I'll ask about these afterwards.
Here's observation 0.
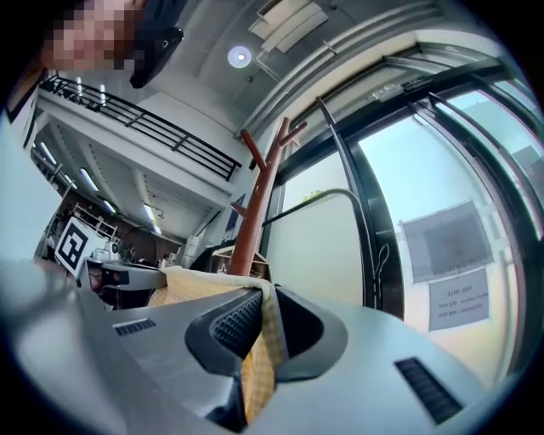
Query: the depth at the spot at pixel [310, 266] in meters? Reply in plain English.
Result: It's about 0.87 metres away.
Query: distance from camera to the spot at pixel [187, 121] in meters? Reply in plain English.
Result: I'd say 2.38 metres.
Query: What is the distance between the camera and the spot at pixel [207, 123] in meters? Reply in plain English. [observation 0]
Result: It's 2.79 metres away.
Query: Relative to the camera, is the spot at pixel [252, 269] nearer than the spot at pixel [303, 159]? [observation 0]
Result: yep
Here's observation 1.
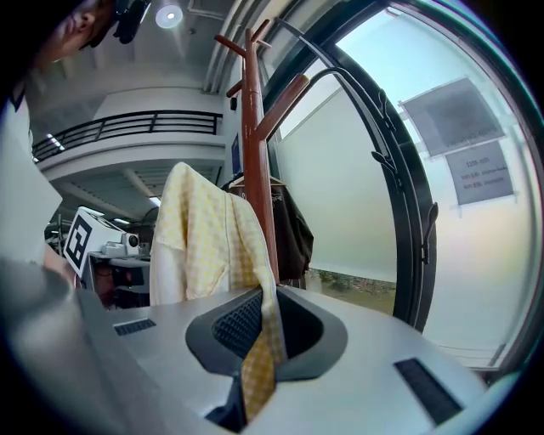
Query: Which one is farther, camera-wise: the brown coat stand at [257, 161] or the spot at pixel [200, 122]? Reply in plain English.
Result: The spot at pixel [200, 122] is further.
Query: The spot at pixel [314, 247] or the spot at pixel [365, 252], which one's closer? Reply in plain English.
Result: That's the spot at pixel [365, 252].
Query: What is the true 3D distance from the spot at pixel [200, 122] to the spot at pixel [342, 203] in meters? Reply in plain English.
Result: Around 3.06 metres, point to point.
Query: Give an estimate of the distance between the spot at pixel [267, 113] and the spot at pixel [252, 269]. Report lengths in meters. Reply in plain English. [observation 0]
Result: That's roughly 3.40 metres.
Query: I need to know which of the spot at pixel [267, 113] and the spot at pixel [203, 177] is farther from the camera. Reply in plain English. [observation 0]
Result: The more distant is the spot at pixel [267, 113].
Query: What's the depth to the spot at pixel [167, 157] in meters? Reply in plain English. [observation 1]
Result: 1.59 metres or so.
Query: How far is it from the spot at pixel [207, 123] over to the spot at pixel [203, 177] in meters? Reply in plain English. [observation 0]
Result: Close to 2.11 metres.
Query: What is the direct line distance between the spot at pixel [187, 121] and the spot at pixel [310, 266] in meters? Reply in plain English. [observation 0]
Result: Roughly 3.99 metres.
